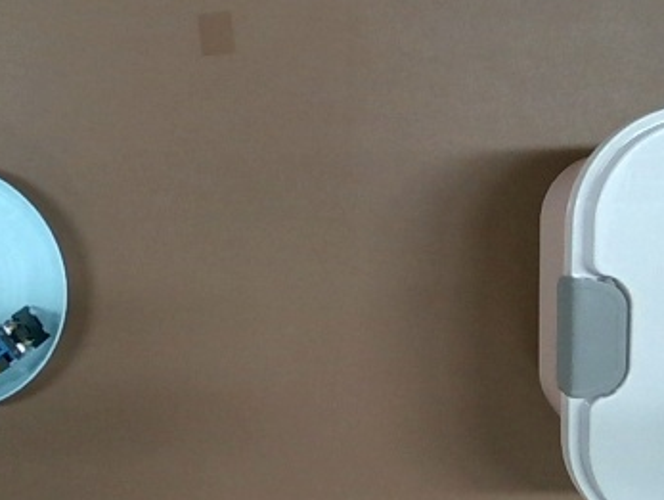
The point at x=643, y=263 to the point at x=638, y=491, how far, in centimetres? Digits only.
12.8
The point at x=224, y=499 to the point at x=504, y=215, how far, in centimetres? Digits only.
30.0
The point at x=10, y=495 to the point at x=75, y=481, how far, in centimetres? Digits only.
5.4
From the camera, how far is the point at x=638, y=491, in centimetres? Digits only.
42.0
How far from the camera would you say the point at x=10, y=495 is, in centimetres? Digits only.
55.7
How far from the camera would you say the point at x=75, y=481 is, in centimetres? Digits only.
55.8
